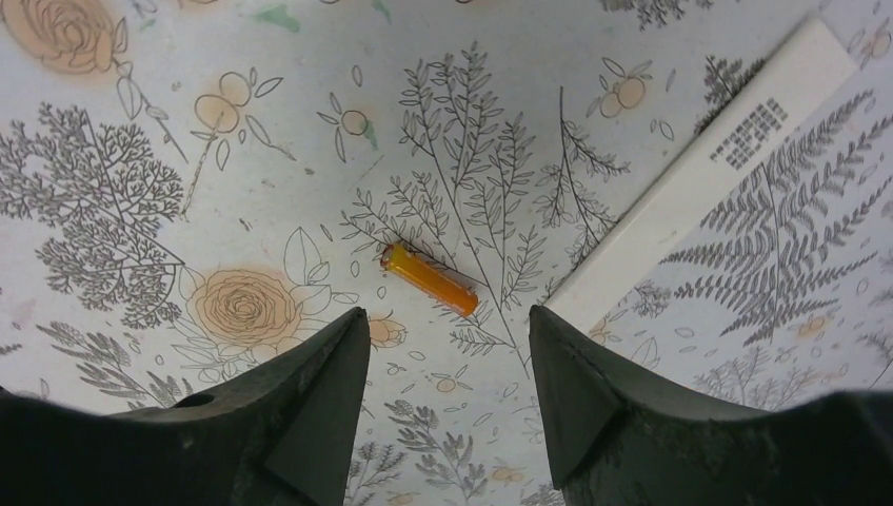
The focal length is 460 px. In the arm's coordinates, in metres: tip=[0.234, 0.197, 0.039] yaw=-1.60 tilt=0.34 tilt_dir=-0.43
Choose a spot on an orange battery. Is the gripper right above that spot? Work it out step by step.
Orange battery: pixel (430, 279)
Going straight down, the gripper lands at: (436, 255)
Offset right in the picture ≈ -0.004 m
Offset up in the picture ≈ -0.006 m
Picture right, in the arm's axes = (cos(yaw), sin(yaw)) = (cos(-1.60), sin(-1.60)) = (-0.029, -1.000)
Picture up, in the arm's axes = (-sin(yaw), cos(yaw)) = (1.000, -0.029)
Move = offset right × picture right + offset up × picture up = -0.004 × (-0.029, -1.000) + (-0.006) × (1.000, -0.029) = (-0.006, 0.004) m
New position = tip + move = (0.234, 0.197) + (-0.006, 0.004) = (0.228, 0.201) m
Distance to move = √((-0.006)² + 0.004²) = 0.007 m
Lined up (within 0.02 m)? 0.007 < 0.02, so yes
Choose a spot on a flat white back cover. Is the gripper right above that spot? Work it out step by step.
Flat white back cover: pixel (701, 174)
Going straight down, the gripper lands at: (436, 255)
Offset right in the picture ≈ 0.100 m
Offset up in the picture ≈ 0.030 m
Picture right, in the arm's axes = (cos(yaw), sin(yaw)) = (cos(-1.60), sin(-1.60)) = (-0.029, -1.000)
Picture up, in the arm's axes = (-sin(yaw), cos(yaw)) = (1.000, -0.029)
Move = offset right × picture right + offset up × picture up = 0.100 × (-0.029, -1.000) + 0.030 × (1.000, -0.029) = (0.027, -0.101) m
New position = tip + move = (0.234, 0.197) + (0.027, -0.101) = (0.261, 0.096) m
Distance to move = √(0.027² + (-0.101)²) = 0.105 m
Lined up (within 0.02 m)? 0.105 ≥ 0.02, so no
